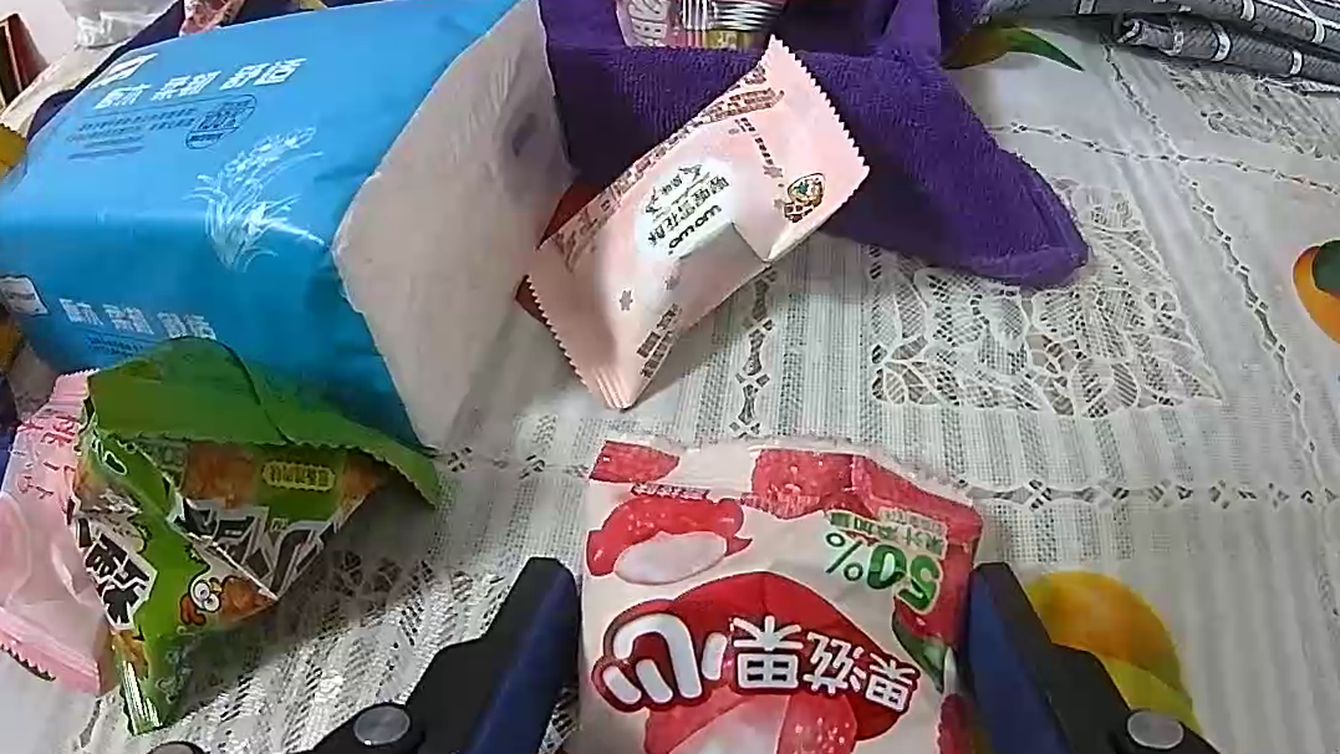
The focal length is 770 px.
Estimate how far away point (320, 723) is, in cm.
10.4
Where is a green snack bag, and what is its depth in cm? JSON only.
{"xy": [207, 533], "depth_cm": 9.0}
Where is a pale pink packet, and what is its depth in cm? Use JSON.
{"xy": [704, 222], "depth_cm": 14.1}
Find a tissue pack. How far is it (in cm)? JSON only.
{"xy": [256, 209], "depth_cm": 10.3}
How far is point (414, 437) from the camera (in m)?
0.135
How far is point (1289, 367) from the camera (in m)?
0.153
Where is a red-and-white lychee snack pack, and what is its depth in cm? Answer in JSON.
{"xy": [767, 670], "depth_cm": 9.8}
